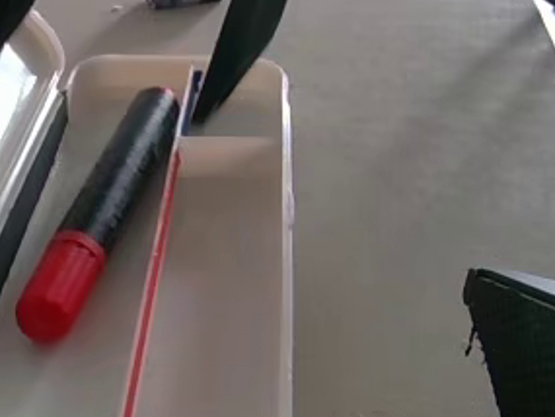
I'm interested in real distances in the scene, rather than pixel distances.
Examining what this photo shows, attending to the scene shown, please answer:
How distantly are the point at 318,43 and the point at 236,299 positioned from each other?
0.176 metres

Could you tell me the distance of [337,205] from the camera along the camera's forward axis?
26.8 centimetres

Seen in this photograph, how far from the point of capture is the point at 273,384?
20.2cm

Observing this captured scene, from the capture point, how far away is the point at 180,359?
0.682ft

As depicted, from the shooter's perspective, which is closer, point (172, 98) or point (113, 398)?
point (113, 398)

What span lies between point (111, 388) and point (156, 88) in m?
0.134

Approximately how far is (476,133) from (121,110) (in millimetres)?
138

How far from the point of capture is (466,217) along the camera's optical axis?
26.8 centimetres

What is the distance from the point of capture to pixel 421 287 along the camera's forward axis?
0.778 ft

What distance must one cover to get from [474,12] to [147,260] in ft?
0.775

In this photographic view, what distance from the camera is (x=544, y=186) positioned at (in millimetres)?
286

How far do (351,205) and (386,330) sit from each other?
5.9 cm

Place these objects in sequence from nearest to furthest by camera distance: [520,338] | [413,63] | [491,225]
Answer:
[520,338] → [491,225] → [413,63]

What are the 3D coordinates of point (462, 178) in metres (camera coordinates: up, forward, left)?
(0.010, 0.286, -0.064)

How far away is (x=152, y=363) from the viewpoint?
0.206m

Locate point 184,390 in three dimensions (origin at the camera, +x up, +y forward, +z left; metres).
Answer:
(-0.048, 0.199, 0.025)

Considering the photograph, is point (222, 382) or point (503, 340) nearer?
point (503, 340)

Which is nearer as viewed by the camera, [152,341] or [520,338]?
[520,338]

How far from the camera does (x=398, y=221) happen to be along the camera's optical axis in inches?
10.38

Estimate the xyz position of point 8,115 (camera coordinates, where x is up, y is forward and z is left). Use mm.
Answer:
(34, 267, 96)

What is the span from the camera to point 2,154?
0.257 metres

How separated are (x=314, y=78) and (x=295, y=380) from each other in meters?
0.168

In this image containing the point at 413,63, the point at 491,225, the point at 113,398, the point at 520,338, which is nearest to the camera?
the point at 520,338
